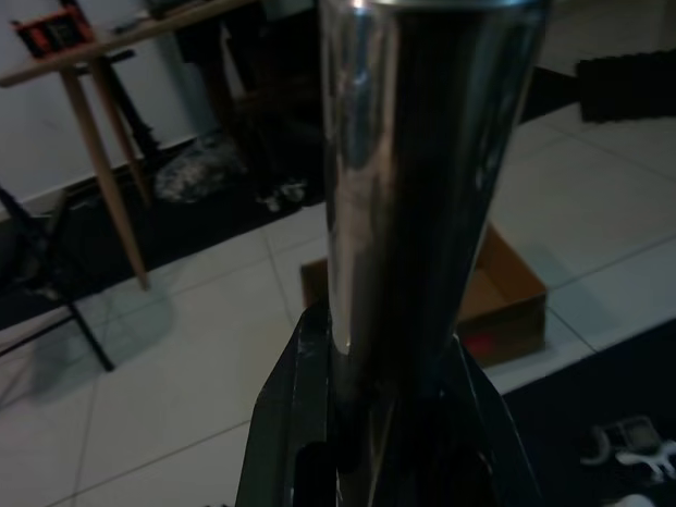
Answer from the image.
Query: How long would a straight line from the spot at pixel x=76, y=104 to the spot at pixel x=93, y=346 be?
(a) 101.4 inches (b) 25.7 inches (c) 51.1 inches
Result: b
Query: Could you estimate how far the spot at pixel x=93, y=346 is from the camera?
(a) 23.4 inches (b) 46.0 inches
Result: b
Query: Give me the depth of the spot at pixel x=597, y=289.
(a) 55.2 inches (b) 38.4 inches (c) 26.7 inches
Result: b
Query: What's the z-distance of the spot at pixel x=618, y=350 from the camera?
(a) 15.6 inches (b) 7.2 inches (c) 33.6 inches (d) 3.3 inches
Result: c
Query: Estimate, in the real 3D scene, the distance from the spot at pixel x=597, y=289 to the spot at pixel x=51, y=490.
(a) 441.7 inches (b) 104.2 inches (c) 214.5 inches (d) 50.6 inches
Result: d
